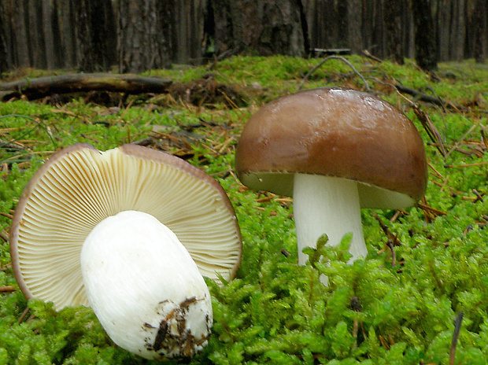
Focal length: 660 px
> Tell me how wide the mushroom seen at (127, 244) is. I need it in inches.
3.2
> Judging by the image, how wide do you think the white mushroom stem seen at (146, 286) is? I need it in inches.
1.5
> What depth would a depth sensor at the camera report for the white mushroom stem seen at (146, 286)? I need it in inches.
9.2
